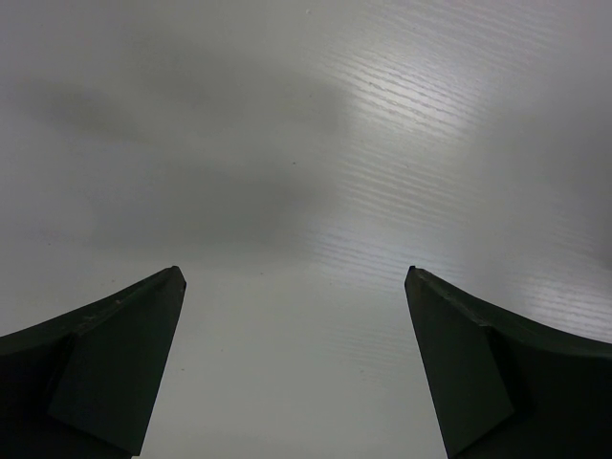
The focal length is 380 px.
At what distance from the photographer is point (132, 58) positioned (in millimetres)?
179

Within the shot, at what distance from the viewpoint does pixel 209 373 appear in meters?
0.265

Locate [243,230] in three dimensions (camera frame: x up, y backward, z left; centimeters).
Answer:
(-0.1, -22.0, 3.9)

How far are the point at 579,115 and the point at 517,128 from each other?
0.033m

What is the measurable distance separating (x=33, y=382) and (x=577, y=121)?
0.834 ft

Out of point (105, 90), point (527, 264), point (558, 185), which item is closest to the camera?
point (105, 90)

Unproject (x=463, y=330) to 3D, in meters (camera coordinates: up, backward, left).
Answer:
(-0.026, -0.096, -0.040)

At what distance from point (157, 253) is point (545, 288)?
25.1cm

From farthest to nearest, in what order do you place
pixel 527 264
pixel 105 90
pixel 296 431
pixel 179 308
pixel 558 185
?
pixel 296 431 > pixel 527 264 > pixel 558 185 > pixel 105 90 > pixel 179 308

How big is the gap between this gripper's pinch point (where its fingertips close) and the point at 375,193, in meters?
0.088

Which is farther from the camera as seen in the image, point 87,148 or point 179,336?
point 179,336

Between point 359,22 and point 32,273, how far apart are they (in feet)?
0.767

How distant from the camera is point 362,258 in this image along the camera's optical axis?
0.760 ft

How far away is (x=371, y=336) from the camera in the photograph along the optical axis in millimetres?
258

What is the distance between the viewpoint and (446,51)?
0.605 ft

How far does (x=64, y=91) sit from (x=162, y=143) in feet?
0.167

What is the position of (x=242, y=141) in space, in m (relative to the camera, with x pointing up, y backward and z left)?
(0.047, -0.198, 0.036)

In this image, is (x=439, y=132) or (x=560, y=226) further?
(x=560, y=226)

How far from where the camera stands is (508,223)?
22.7cm

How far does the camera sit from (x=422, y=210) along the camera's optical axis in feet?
0.722

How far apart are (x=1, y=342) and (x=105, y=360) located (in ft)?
0.076

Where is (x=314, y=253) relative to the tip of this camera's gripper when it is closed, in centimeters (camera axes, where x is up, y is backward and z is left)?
(0.4, -8.0, -0.9)

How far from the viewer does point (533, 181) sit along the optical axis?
0.216 meters

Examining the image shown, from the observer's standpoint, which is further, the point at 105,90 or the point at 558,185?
the point at 558,185

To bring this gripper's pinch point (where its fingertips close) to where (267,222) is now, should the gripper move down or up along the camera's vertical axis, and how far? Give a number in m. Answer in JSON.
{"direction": "up", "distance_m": 0.023}

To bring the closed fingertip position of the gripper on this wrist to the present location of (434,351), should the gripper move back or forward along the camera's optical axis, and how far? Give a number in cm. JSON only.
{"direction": "back", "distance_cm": 3.1}

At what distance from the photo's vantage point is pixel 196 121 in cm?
19.3
